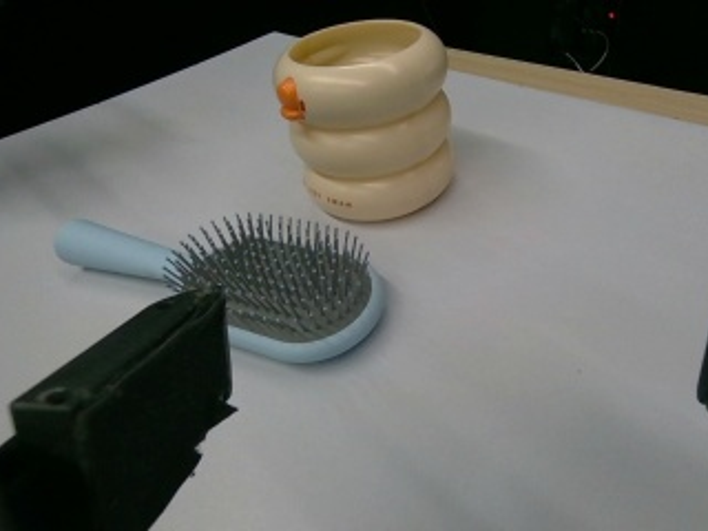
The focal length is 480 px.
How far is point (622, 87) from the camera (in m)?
0.460
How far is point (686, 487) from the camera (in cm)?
17.3
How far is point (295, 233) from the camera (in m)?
0.316
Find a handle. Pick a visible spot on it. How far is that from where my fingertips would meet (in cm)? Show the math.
Where the fingertips would meet: pixel (453, 293), depth ≈ 11.2 cm
Handle: pixel (98, 248), depth ≈ 29.1 cm
Ahead = object depth - fingertip depth = 29.1 - 11.2 = 17.9 cm
Right of the fingertips ≈ -20.1 cm
Down from the fingertips ≈ -1.7 cm
Straight-line distance = √(ahead² + right² + down²) = √(17.9² + (-20.1)² + (-1.7)²) = 27.0 cm
